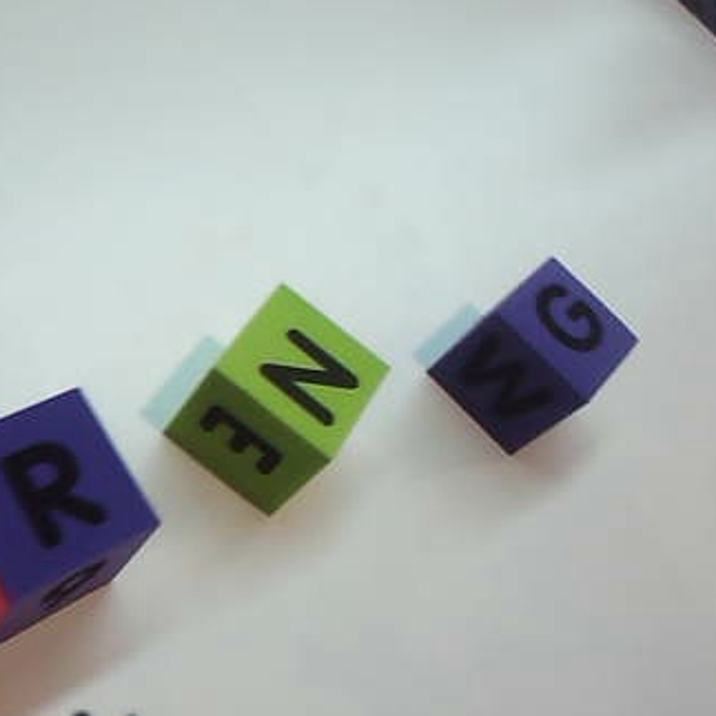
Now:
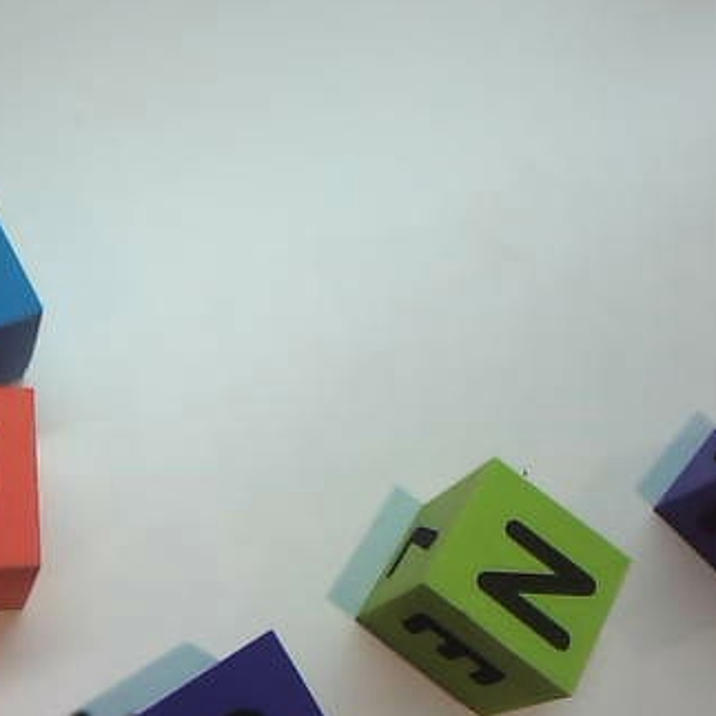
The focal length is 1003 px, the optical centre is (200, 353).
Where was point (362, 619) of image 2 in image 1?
[169, 432]
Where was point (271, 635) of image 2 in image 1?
[77, 391]
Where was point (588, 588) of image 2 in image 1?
[352, 384]
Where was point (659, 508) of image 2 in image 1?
[430, 370]
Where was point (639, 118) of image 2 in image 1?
[432, 82]
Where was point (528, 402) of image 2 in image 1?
[325, 283]
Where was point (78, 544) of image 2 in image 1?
out of view
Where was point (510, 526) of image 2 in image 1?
[291, 333]
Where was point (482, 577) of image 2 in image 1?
[263, 367]
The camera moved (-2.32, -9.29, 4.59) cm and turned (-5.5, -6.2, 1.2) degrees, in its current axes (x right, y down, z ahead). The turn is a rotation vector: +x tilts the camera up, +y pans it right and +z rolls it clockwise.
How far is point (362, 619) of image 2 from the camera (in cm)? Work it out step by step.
In image 1: (169, 432)
Lens distortion: small
Without the rotation = (169, 432) rotated by (5.5, 6.2, -1.2) degrees = (278, 335)
Shift in y = 335 − 619 = -284 px
Pixels from centre = 335 − 353 = -18 px
Depth = (focal length × move down − pixels from centre × move ahead) ÷ shift = (1003 × (-9.29) − (-18) × 4.59) ÷ (-284) = (-9317.87 − (-82.62)) ÷ (-284) = -9235.25 ÷ (-284) = 32.5 cm
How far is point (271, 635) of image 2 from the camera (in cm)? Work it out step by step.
In image 1: (77, 391)
Lens distortion: small
Without the rotation = (77, 391) rotated by (5.5, 6.2, -1.2) degrees = (186, 296)
Shift in y = 296 − 635 = -339 px
Pixels from centre = 296 − 353 = -57 px
Depth = (focal length × move down − pixels from centre × move ahead) ÷ shift = (1003 × (-9.29) − (-57) × 4.59) ÷ (-339) = (-9317.87 − (-261.63)) ÷ (-339) = -9056.24 ÷ (-339) = 26.7 cm
